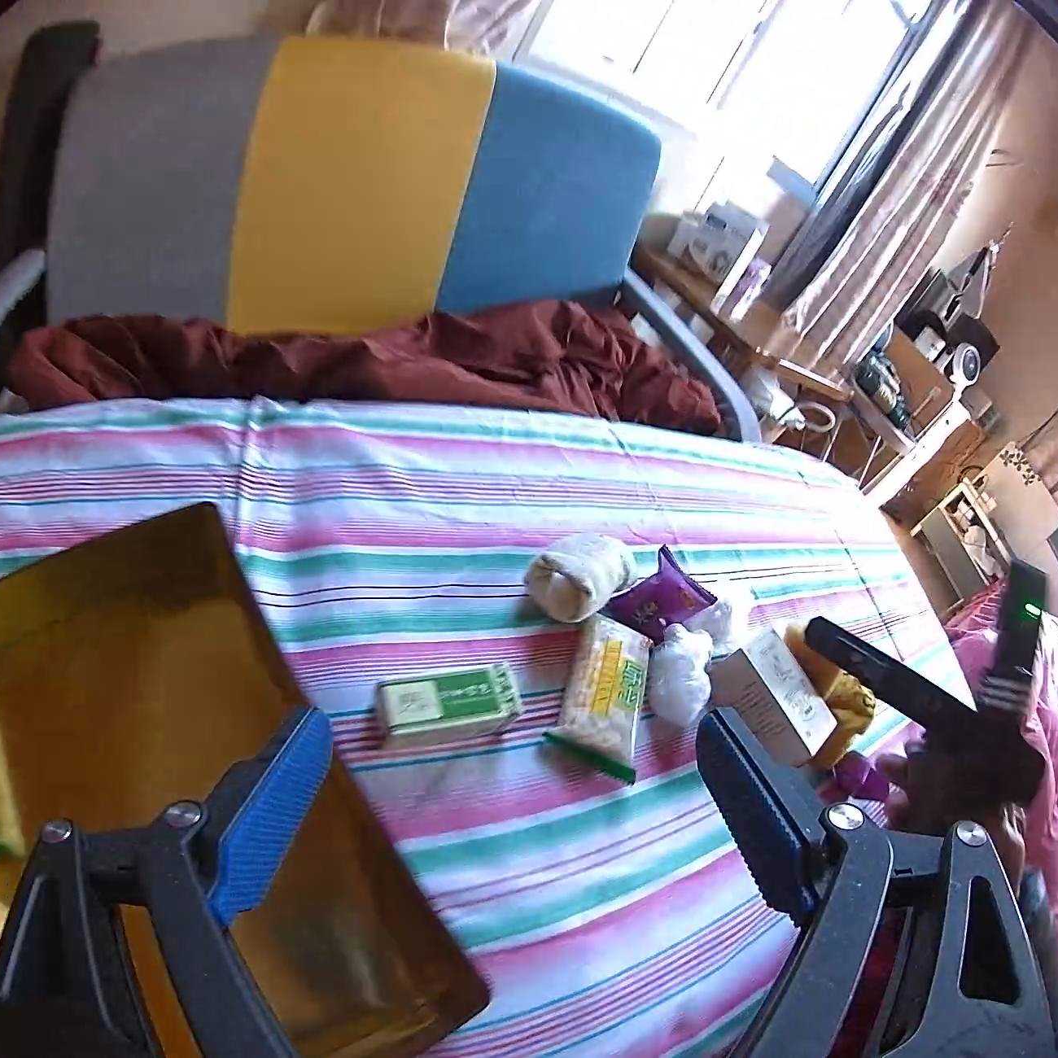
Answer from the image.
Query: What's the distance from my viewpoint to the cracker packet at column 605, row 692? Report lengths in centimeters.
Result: 29.0cm
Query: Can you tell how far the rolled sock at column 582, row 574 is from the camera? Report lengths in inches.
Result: 11.9in
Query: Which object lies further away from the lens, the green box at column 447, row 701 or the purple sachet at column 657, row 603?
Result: The purple sachet
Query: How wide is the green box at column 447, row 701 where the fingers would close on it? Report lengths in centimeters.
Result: 3.5cm
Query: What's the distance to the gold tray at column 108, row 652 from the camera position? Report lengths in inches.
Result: 8.3in
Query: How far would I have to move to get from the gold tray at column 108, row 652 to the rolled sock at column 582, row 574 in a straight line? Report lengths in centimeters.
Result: 28.8cm
